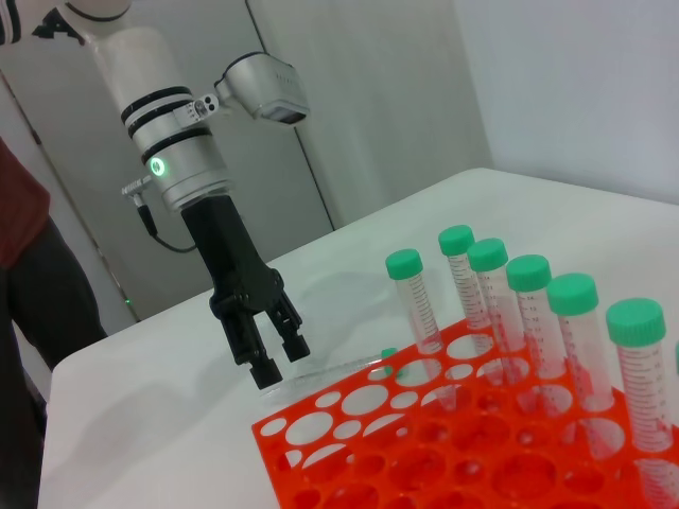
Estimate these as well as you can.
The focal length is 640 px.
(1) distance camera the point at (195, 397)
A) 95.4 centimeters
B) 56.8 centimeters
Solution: B
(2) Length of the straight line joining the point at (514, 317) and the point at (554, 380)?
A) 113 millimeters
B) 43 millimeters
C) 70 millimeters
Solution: B
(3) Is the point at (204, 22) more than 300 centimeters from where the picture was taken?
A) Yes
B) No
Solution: B
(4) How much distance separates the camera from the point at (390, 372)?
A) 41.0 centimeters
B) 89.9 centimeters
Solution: A
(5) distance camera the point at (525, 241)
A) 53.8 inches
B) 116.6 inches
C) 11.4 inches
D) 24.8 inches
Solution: D
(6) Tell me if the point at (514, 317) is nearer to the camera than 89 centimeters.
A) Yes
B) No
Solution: A
